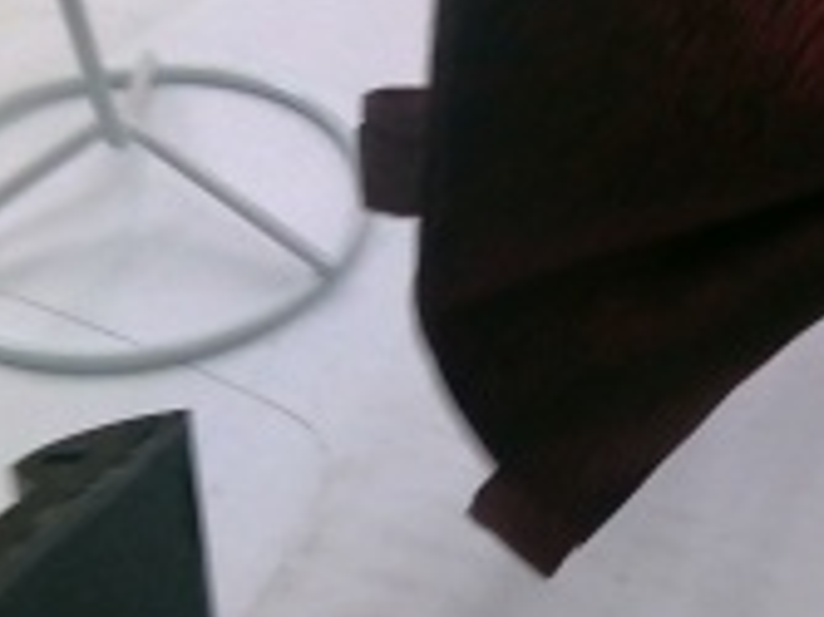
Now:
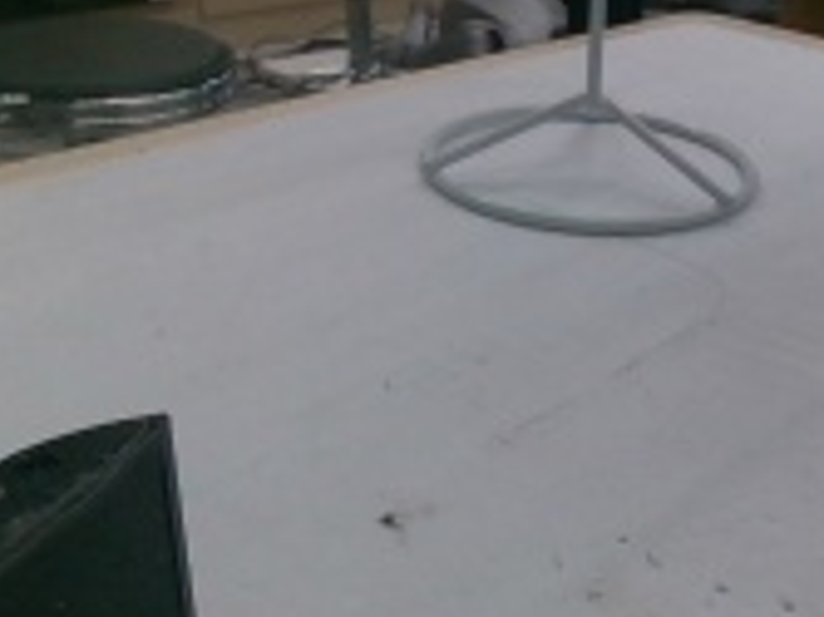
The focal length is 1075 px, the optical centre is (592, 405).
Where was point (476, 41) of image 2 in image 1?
out of view
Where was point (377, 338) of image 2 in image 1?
out of view
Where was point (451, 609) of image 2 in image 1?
out of view
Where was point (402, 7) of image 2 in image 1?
out of view
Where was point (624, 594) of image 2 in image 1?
out of view
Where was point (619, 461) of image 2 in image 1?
out of view
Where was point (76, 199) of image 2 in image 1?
out of view
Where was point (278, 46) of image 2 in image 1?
out of view
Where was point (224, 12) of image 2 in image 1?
out of view
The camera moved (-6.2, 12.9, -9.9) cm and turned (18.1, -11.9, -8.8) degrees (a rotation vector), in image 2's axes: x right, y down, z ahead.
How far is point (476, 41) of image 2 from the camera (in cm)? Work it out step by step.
Match in image 1: out of view, so can't triangulate
Depth ≈ 232.8 cm
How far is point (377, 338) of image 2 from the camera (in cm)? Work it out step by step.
Match in image 1: out of view, so can't triangulate
Depth ≈ 31.2 cm
